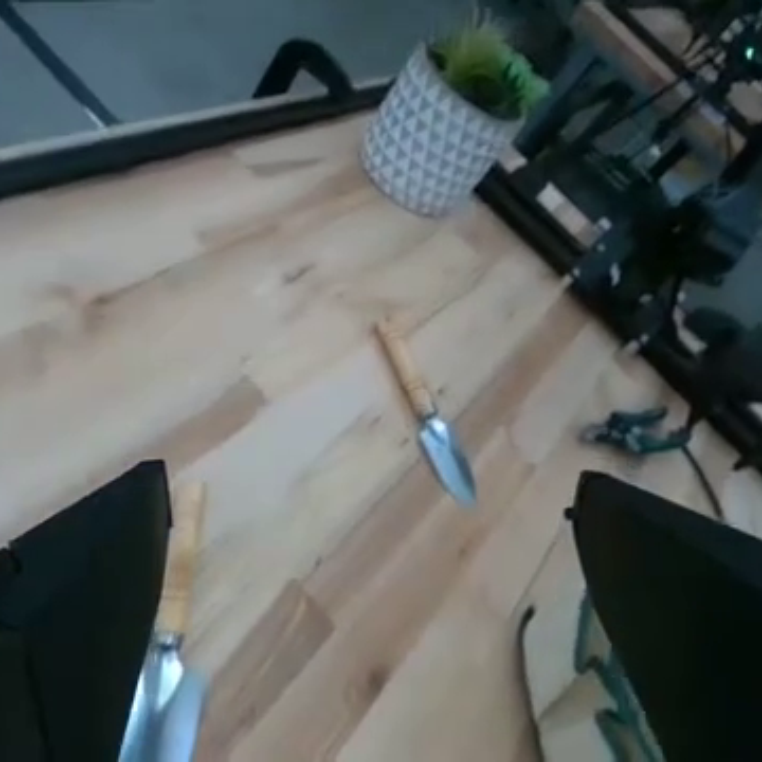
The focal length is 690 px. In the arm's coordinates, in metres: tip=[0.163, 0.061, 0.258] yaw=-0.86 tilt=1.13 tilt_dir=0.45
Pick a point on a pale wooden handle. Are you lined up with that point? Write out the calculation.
Pale wooden handle: at (189, 498)
Spot straight below the gripper: below the image
Offset right in the image ≈ 0.039 m
Offset up in the image ≈ 0.157 m
Image right, in the arm's axes = (cos(yaw), sin(yaw)) = (cos(-0.86), sin(-0.86)) = (0.652, -0.758)
Image up, in the arm's axes = (-sin(yaw), cos(yaw)) = (0.758, 0.652)
Move = offset right × image right + offset up × image up = 0.039 × (0.652, -0.758) + 0.157 × (0.758, 0.652) = (0.144, 0.073) m
New position = tip + move = (0.163, 0.061) + (0.144, 0.073) = (0.307, 0.134) m
Length of the move = √(0.144² + 0.073²) = 0.161 m
Lined up (within 0.02 m)? 0.161 ≥ 0.02, so no
